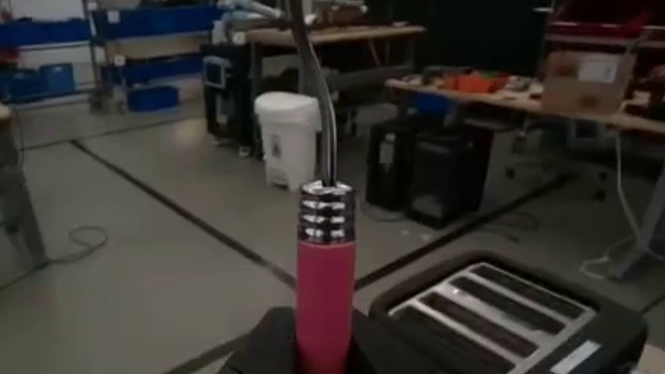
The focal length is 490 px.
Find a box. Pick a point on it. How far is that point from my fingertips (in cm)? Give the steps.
Where the fingertips would meet: pixel (322, 333), depth ≈ 11.0 cm
Box: pixel (588, 76), depth ≈ 242.9 cm
Ahead = object depth - fingertip depth = 242.9 - 11.0 = 231.9 cm
Right of the fingertips ≈ 154.4 cm
Down from the fingertips ≈ -86.9 cm
Distance = sqrt(ahead^2 + right^2 + down^2) = sqrt(231.9^2 + 154.4^2 + (-86.9)^2) = 291.8 cm
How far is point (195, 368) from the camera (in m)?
1.917
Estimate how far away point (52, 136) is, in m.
4.780
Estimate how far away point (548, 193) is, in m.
3.557
